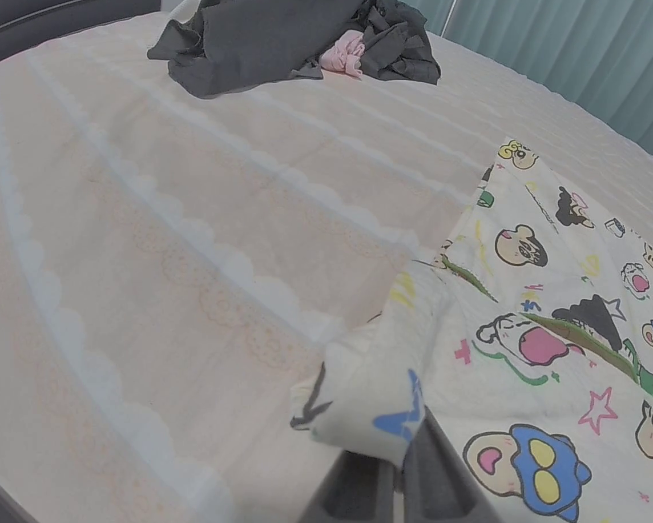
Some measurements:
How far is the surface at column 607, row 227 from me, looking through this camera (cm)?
21.5
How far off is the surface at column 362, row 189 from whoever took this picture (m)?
0.202
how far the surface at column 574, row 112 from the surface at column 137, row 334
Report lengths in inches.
44.1
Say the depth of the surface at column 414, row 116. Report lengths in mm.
308
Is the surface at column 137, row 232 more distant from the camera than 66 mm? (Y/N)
Y
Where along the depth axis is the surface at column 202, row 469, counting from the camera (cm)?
9.1
